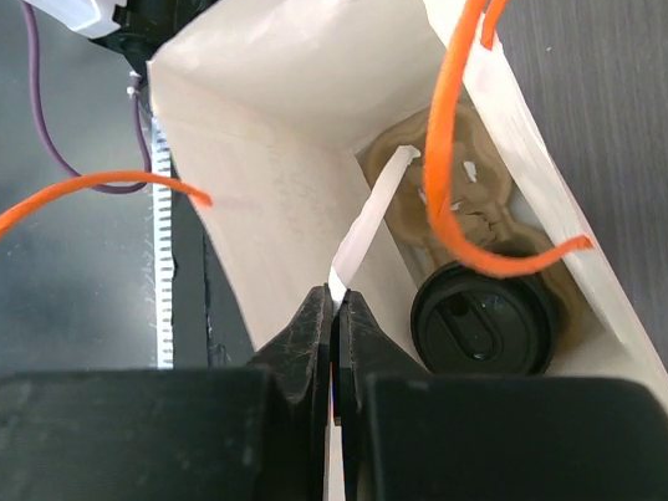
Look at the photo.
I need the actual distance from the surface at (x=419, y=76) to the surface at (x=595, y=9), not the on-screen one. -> 7.2 in.
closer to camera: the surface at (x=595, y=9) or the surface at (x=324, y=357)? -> The surface at (x=324, y=357).
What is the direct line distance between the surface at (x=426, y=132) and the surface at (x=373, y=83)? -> 3.9 in.
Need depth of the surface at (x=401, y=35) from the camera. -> 10.3 in.
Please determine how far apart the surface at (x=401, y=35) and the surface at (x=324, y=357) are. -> 8.7 in.
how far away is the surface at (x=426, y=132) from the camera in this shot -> 15.4 in.
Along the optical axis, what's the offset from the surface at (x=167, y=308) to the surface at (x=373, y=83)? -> -8.9 in.
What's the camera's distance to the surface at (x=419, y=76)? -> 12.7 in.
